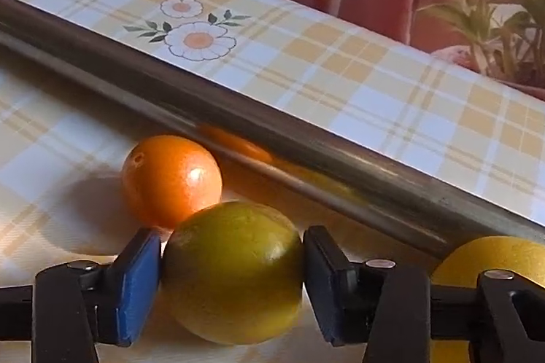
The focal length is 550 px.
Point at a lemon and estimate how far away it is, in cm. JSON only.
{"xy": [234, 262], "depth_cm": 12.8}
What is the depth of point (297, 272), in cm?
13.3
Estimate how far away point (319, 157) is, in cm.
20.6
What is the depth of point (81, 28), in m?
0.261
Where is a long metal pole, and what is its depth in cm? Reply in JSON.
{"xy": [433, 216], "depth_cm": 18.7}
